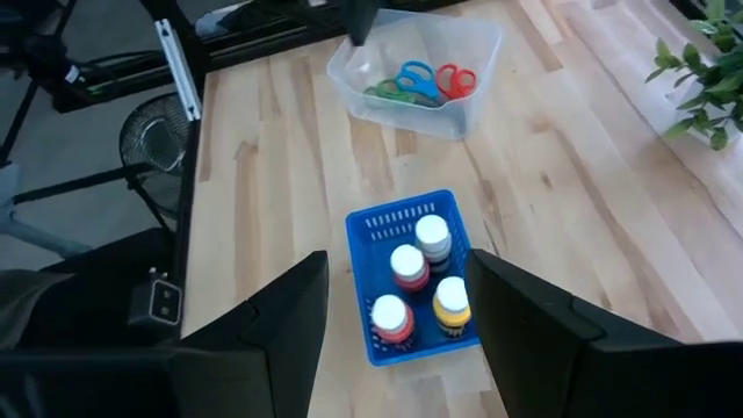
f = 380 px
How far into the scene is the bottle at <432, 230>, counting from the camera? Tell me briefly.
The camera is 0.321 m from the bottle at <432, 230>.

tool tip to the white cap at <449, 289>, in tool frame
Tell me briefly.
About 0.052 m right, 0.109 m down and 0.157 m forward.

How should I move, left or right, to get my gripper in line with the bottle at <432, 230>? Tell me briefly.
Going by the photo, right.

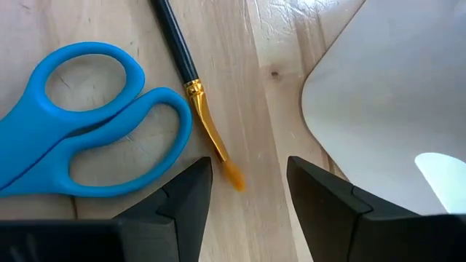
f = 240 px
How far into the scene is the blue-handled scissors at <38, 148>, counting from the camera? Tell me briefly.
The camera is 0.075 m from the blue-handled scissors.

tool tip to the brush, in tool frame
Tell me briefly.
About 0.027 m left, 0.031 m up and 0.007 m forward.

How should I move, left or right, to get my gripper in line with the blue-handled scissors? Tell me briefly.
Going by the photo, left.

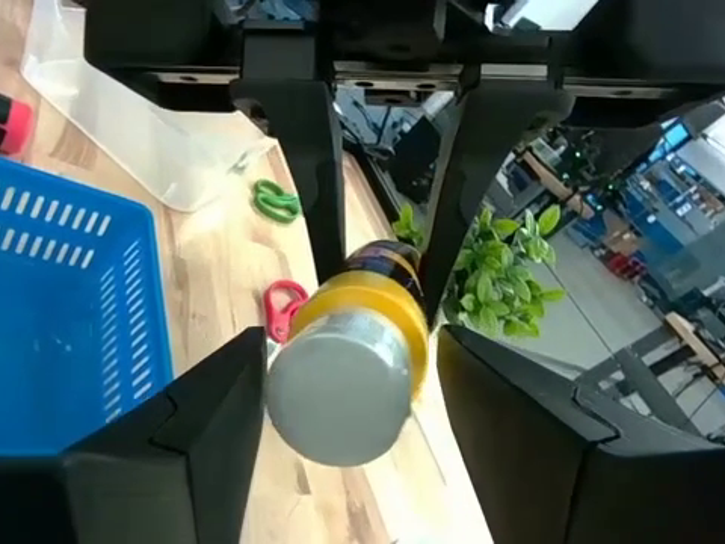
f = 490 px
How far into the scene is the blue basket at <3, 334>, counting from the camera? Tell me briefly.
The camera is 0.242 m from the blue basket.

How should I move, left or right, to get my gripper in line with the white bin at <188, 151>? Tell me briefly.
Going by the photo, left.

